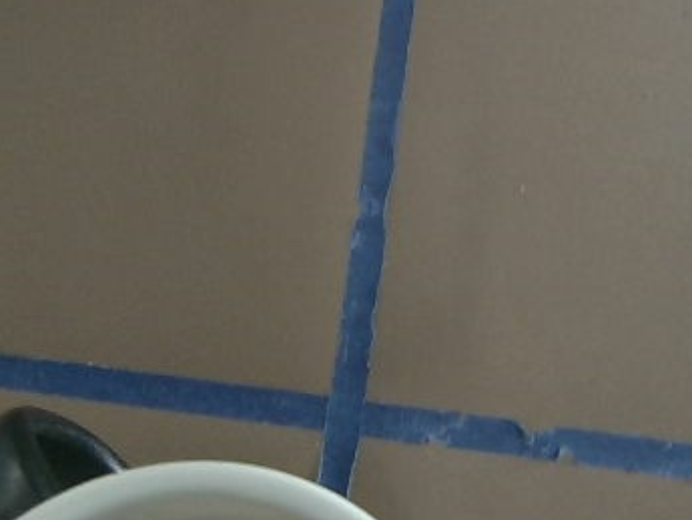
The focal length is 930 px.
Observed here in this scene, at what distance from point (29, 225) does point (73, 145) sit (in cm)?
2.7

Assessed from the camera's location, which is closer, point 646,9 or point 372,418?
point 372,418

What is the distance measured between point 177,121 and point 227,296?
56mm

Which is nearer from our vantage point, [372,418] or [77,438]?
[77,438]

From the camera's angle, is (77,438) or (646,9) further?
(646,9)

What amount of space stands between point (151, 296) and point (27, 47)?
0.088 metres

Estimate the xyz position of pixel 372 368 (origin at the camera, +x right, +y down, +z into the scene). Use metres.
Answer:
(0.007, 0.030, 0.261)

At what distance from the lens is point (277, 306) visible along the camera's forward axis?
0.874 feet

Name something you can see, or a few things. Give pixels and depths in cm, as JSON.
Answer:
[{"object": "crossing", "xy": [343, 416], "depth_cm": 25.8}]

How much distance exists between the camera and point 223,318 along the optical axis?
267mm

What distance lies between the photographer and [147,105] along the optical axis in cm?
28.3

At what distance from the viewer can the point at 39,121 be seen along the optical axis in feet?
0.931

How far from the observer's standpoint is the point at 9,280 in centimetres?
27.4

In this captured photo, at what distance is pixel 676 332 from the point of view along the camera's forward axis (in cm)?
25.7

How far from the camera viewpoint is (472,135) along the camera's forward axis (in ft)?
0.898

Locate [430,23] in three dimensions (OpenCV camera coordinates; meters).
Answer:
(0.026, -0.073, 0.282)

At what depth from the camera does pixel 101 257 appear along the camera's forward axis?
273 mm
